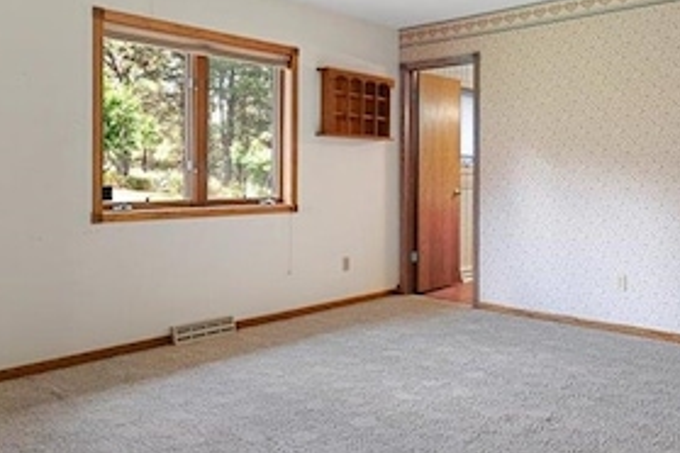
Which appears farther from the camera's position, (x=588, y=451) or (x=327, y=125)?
(x=327, y=125)

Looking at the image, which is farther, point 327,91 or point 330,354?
point 327,91

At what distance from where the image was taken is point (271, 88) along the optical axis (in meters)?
5.27

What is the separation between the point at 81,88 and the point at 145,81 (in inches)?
21.2

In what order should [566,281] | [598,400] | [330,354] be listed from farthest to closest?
1. [566,281]
2. [330,354]
3. [598,400]

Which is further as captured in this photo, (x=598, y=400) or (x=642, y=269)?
(x=642, y=269)

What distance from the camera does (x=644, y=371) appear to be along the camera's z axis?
12.5ft

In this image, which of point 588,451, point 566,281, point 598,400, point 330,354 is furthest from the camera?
point 566,281

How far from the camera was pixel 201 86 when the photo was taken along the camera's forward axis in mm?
4731

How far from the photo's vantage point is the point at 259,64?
16.8ft

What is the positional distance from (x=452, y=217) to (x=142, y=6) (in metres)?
3.54

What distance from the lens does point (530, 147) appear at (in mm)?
5233

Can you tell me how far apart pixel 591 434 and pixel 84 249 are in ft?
9.41

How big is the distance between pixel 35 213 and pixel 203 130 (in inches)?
49.9

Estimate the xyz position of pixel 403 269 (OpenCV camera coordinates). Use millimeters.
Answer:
(581, 365, 6246)

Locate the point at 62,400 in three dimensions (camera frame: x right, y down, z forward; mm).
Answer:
(-1292, 807, 3454)

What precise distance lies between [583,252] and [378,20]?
255 cm

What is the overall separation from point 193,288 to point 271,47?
1.80 m

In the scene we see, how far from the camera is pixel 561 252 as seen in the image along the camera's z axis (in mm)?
5099

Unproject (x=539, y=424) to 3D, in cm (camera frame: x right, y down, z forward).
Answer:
(87, 85, 303)

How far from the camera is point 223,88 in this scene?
4.91 metres

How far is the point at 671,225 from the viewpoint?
14.7ft

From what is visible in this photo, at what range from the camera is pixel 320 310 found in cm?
552
